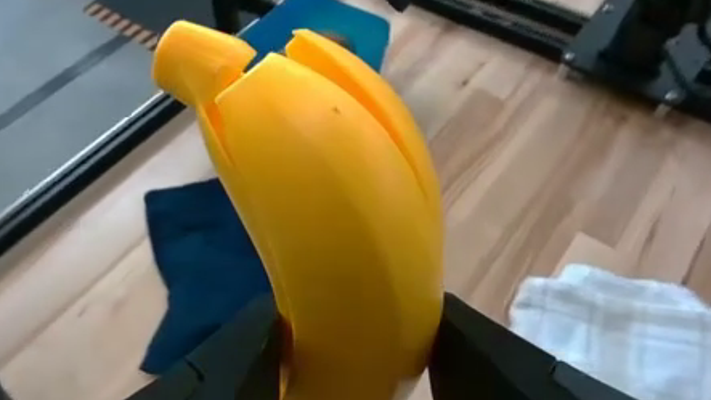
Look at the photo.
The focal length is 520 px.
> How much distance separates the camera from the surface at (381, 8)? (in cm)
about 68.6 cm
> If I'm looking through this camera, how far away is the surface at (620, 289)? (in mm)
about 415 mm
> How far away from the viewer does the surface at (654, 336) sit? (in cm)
about 39.6 cm
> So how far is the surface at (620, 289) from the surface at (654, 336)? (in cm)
about 4.0 cm
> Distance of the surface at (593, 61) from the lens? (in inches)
about 23.3 in
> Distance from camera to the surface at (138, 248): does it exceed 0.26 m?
yes
